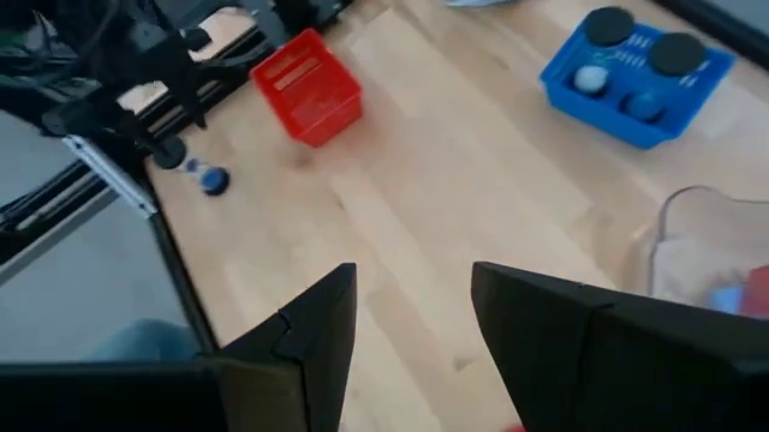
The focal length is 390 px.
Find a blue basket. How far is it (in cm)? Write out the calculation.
Position in the image: (685, 91)
Endpoints: (565, 43), (699, 108)
Span in pixels = √((699 − 565)² + (108 − 43)²) = 149 px
Actual span ≈ 15.4 cm
Distance = focal length × actual span / span in pixels = 390 × 15.4 / 149 = 40.3 cm
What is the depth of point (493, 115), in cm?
50.4
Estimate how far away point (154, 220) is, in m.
0.591
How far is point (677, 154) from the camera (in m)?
0.432
